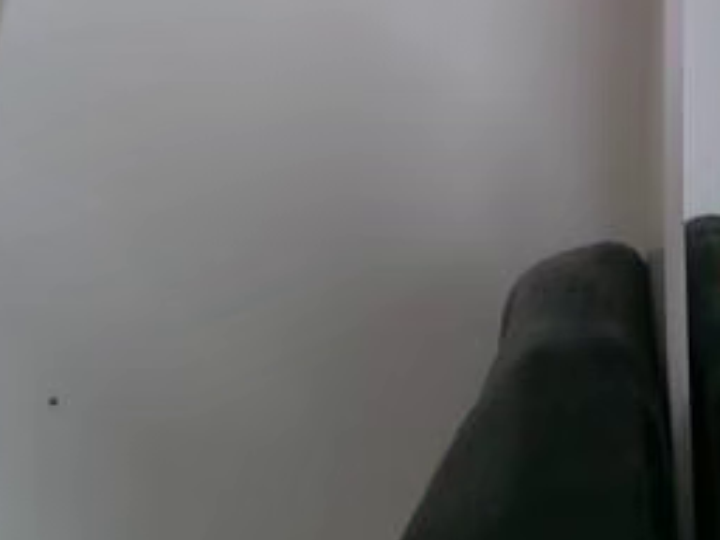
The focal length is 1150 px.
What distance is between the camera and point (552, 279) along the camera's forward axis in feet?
0.260

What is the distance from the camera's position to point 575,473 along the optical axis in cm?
6.3

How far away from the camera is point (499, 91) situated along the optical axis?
0.132 metres

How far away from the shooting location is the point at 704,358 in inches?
2.74
